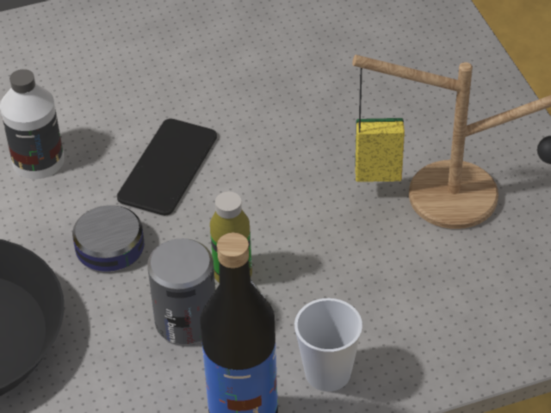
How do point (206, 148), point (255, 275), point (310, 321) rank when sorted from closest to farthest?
1. point (310, 321)
2. point (255, 275)
3. point (206, 148)

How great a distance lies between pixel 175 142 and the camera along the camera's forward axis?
6.372 feet

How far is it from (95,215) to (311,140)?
0.312 meters

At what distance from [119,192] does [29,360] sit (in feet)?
0.896

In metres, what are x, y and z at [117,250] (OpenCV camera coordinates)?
(-0.189, 0.053, 1.783)

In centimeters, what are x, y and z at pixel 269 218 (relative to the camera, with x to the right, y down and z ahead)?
(-0.7, 1.4, 186.0)

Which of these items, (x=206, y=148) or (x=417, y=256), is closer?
(x=417, y=256)

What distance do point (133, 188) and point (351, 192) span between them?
0.907 ft

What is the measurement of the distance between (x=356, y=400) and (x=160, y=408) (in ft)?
0.721

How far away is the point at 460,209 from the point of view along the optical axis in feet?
6.050

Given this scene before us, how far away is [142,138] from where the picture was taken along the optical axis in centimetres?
195.9

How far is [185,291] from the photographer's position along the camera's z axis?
1.653 meters

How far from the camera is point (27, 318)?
69.09 inches

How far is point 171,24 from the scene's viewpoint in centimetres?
211.4

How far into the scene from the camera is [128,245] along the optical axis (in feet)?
5.868

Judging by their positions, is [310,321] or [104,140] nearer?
[310,321]

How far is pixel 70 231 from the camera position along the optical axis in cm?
185.3

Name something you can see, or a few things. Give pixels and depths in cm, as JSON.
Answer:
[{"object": "can", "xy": [180, 288], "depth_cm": 164.9}, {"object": "bottle", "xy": [31, 127], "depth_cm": 184.7}]
